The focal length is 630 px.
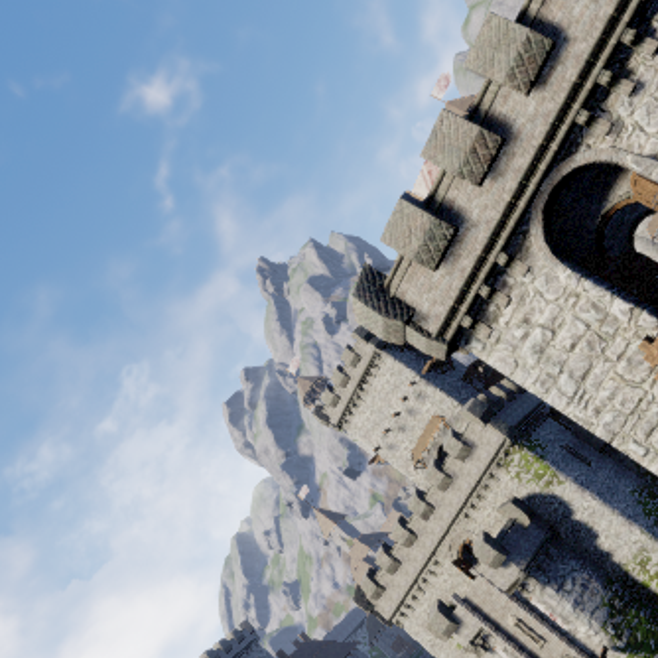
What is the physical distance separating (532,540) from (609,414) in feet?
98.7

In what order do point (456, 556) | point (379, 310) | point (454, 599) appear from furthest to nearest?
point (456, 556)
point (454, 599)
point (379, 310)

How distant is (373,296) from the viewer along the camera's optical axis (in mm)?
18432

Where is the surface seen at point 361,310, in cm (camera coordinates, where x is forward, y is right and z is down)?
(1869, 110, -57)

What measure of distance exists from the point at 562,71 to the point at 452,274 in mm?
5767

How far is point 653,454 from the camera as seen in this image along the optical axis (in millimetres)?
15521

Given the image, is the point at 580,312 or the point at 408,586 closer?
the point at 580,312

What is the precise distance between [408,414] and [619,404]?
150 ft

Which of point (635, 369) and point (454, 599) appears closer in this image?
point (635, 369)

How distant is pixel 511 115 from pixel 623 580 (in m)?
37.7

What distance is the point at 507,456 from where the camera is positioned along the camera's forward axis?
4507 cm

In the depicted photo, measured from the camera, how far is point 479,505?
154ft

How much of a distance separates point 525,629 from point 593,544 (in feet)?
24.6

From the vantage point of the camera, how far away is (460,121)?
16190 mm

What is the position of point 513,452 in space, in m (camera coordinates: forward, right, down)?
(44.92, 13.66, 8.89)

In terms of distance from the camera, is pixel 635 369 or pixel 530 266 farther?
pixel 530 266

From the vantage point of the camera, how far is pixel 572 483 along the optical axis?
141ft

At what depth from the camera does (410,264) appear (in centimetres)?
1799

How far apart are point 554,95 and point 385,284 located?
6.76 metres

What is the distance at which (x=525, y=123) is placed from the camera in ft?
51.8

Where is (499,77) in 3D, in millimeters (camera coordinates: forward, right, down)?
(15516, 4362, -6294)

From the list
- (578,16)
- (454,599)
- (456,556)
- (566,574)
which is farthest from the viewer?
(456,556)

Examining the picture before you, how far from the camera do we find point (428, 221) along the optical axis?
16982 millimetres
